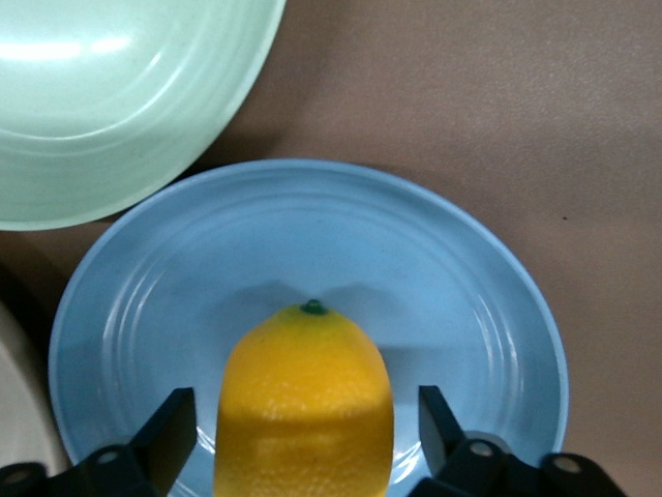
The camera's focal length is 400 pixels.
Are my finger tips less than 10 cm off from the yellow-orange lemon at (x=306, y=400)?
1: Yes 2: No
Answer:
1
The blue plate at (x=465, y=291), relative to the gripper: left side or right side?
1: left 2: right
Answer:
2
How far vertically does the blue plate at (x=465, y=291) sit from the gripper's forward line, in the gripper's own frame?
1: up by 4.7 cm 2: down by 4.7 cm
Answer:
1
